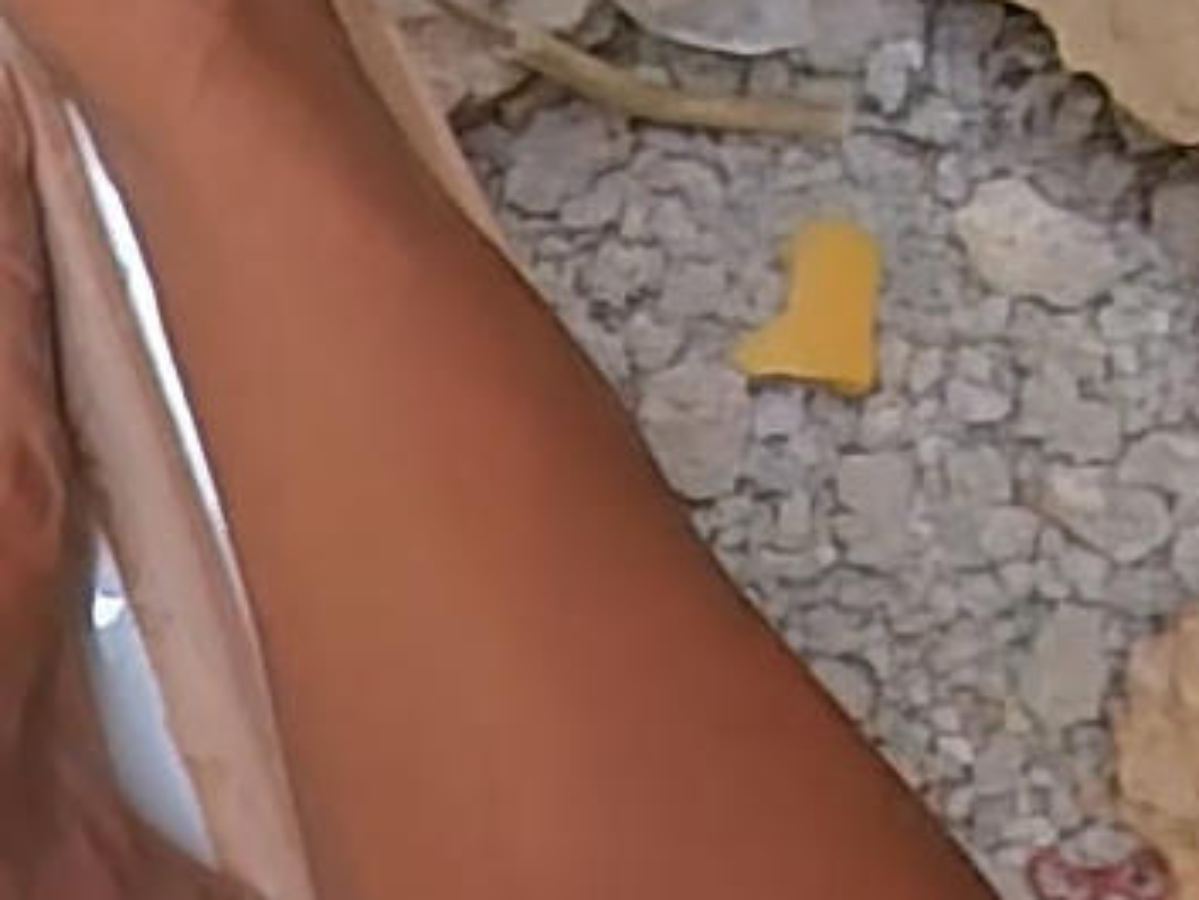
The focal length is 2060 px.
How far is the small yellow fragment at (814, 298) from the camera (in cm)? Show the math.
Edge pixels: (832, 220), (832, 393)
True size ≈ 4.4 cm
Size in the image = 393 - 220 = 173 px
Distance = focal length × true size / size in the image = 2060 × 4.4 / 173 = 52.4 cm
